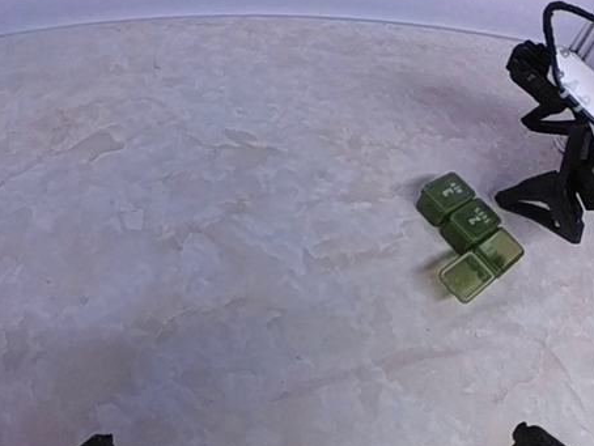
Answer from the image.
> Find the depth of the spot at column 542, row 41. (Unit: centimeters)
70.7 centimeters
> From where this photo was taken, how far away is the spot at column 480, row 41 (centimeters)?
59.6 centimeters
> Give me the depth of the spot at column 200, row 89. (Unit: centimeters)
39.0 centimeters
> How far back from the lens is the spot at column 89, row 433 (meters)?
0.208 meters
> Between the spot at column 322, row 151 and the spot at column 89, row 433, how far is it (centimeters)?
26.9 centimeters
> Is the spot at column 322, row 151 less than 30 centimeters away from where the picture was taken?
No
